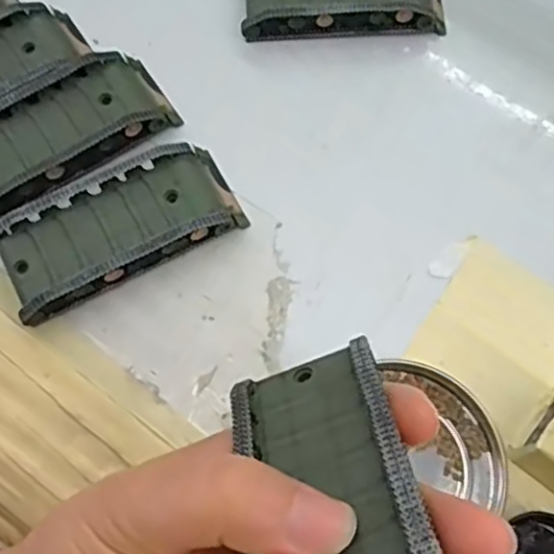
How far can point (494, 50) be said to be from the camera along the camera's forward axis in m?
0.336

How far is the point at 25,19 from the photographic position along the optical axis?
1.078 ft

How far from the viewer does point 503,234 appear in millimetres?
299

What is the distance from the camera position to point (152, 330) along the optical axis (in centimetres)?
28.6

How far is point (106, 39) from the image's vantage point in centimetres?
34.1

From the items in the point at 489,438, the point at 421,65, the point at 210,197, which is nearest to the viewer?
the point at 489,438

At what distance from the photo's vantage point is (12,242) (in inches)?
11.35

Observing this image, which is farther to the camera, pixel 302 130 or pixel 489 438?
pixel 302 130

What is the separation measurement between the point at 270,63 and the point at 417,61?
7.0cm

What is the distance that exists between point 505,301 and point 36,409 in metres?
0.192

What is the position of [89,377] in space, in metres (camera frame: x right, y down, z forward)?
(-0.073, 0.040, 0.276)

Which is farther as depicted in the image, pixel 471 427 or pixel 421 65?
pixel 421 65

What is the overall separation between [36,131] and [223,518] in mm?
213

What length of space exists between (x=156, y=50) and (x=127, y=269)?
0.392ft

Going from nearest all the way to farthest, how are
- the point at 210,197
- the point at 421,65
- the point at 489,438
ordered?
the point at 489,438 → the point at 210,197 → the point at 421,65

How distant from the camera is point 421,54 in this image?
333 millimetres

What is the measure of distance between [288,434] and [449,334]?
0.114 m

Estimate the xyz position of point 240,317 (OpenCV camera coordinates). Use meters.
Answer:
(-0.015, 0.017, 0.287)

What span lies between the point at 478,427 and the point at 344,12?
0.197 m

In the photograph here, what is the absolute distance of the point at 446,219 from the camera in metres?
0.302

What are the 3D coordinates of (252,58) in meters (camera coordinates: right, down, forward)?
(-0.011, -0.105, 0.336)

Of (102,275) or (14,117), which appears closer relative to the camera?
(102,275)

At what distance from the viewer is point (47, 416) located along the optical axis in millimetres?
267
